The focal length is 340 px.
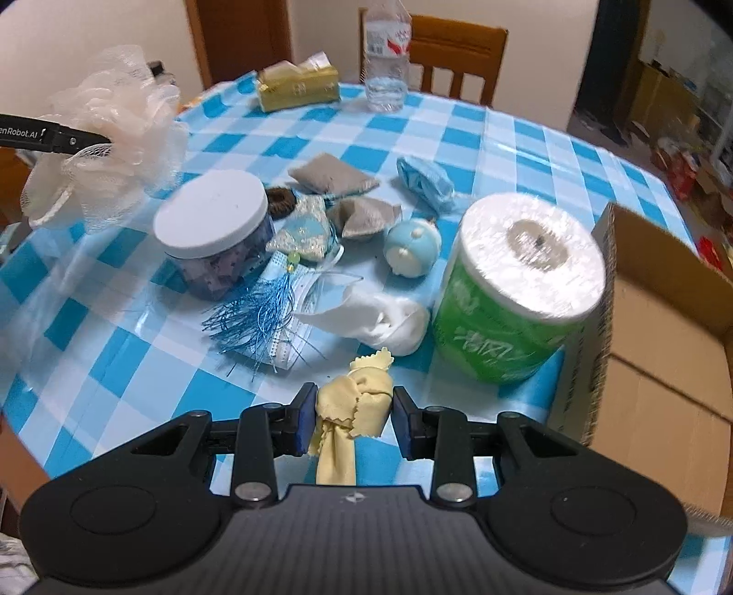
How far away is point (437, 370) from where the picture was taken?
0.24 metres

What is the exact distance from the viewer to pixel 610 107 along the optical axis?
2317 mm

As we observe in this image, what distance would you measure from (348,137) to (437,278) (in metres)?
0.26

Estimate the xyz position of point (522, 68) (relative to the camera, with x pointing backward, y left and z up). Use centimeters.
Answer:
(-135.5, -91.8, 135.9)

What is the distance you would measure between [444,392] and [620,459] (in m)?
0.15

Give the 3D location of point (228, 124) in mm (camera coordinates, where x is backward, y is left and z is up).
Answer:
(-465, 207, 308)

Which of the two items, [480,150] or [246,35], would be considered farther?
[246,35]

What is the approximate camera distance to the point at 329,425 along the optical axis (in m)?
0.13

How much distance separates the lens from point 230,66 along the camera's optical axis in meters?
1.58

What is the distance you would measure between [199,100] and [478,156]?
48.3 centimetres

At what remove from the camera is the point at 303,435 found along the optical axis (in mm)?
109

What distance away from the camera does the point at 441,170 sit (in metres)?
0.33

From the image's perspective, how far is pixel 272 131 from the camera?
1.438 feet

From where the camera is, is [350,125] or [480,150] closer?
[480,150]

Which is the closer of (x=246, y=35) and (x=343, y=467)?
(x=343, y=467)

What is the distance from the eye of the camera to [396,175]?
365 mm

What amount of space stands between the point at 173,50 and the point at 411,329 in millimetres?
1507

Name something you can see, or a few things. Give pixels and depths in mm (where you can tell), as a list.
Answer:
- blue plush ball (412,245): 250 mm
- white-lidded jar (213,234): 223 mm
- open cardboard box (660,348)
- green-wrapped toilet roll (518,284): 159 mm
- white cloth (385,321): 226 mm
- water bottle (387,60)
